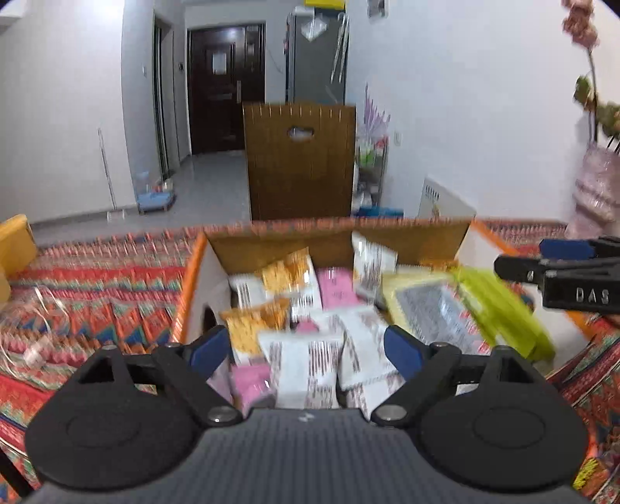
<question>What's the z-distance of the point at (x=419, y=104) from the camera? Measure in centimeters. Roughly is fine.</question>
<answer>127 centimeters.</answer>
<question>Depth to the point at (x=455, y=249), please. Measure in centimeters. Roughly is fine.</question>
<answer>34 centimeters.</answer>
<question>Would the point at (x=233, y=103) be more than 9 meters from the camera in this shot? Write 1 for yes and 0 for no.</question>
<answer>0</answer>
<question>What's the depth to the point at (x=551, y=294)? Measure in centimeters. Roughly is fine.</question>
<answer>12 centimeters.</answer>
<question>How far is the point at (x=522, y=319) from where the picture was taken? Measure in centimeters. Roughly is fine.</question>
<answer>20 centimeters.</answer>
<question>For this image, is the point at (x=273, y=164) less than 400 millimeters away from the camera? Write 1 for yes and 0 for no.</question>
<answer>0</answer>
